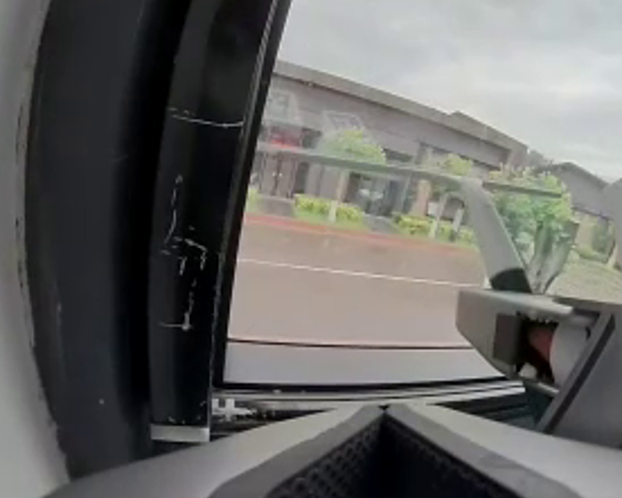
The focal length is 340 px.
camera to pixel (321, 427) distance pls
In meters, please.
approx. 0.091 meters
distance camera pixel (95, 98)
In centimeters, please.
approx. 11.8 centimeters
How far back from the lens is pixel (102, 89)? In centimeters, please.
approx. 11.7 centimeters
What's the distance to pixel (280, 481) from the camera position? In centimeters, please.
approx. 6.6 centimeters
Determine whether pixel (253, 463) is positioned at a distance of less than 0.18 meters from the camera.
yes
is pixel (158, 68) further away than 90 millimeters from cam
yes
